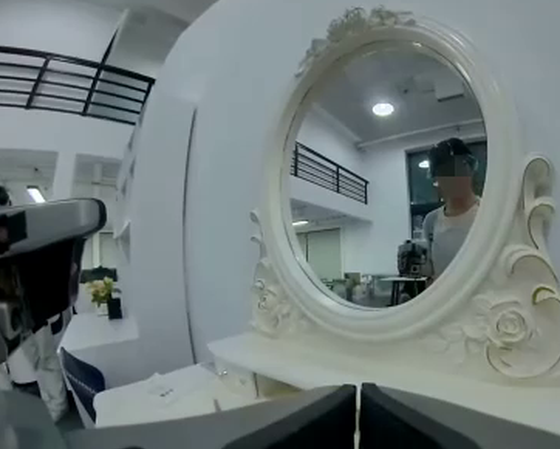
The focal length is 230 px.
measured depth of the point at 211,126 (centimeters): 111.7
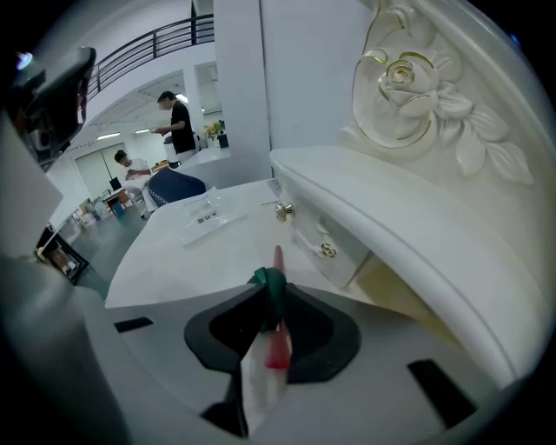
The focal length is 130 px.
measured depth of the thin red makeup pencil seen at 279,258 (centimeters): 15.0
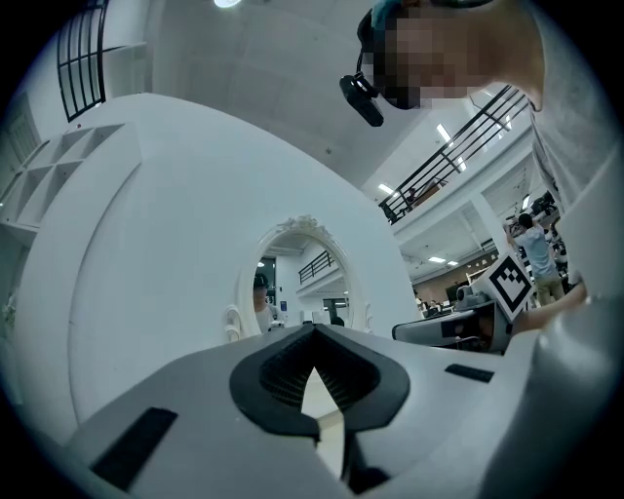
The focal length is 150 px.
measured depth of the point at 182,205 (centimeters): 52.8
